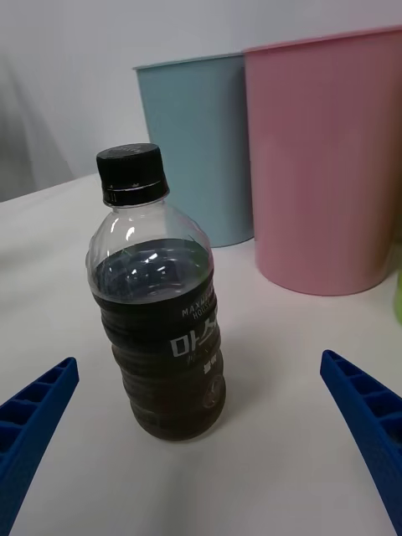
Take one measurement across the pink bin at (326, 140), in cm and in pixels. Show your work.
Real size ≈ 21.6 cm
Edge pixels: (323, 38), (323, 294)
Size in pixels = 294 − 38 = 256 px
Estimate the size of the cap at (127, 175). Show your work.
Real size ≈ 2.8 cm
Edge pixels: (101, 180), (162, 169)
Size in pixels = √((162 − 101)² + (180 − 169)²) = 62 px
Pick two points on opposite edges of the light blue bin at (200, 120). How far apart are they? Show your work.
Real size ≈ 21.6 cm
Edge pixels: (189, 60), (215, 245)
Size in pixels = √((215 − 189)² + (245 − 60)²) = 187 px
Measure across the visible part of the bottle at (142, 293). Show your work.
Real size ≈ 6.1 cm
Edge pixels: (94, 299), (212, 285)
Size in pixels = √((212 − 94)² + (299 − 285)²) = 119 px
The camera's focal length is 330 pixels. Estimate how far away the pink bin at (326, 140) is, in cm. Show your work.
Distance = focal length × real size ÷ size in pixels = 330 × 21.6 ÷ 256 = 27.8 cm
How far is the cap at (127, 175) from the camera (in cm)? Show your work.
Distance = focal length × real size ÷ size in pixels = 330 × 2.8 ÷ 62 = 14.9 cm
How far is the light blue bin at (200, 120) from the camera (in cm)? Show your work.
Distance = focal length × real size ÷ size in pixels = 330 × 21.6 ÷ 187 = 38.1 cm
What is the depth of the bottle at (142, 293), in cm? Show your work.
Distance = focal length × real size ÷ size in pixels = 330 × 6.1 ÷ 119 = 16.9 cm
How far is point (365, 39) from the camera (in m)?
0.213
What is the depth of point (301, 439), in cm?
21.2
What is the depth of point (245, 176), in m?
0.402
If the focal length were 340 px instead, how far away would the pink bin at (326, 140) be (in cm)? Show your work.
Distance = focal length × real size ÷ size in pixels = 340 × 21.6 ÷ 256 = 28.7 cm
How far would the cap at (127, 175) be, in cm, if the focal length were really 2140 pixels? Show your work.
Distance = focal length × real size ÷ size in pixels = 2140 × 2.8 ÷ 62 = 96.6 cm
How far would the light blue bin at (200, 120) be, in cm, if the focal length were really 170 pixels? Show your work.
Distance = focal length × real size ÷ size in pixels = 170 × 21.6 ÷ 187 = 19.6 cm
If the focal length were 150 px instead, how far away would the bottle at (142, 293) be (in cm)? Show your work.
Distance = focal length × real size ÷ size in pixels = 150 × 6.1 ÷ 119 = 7.7 cm
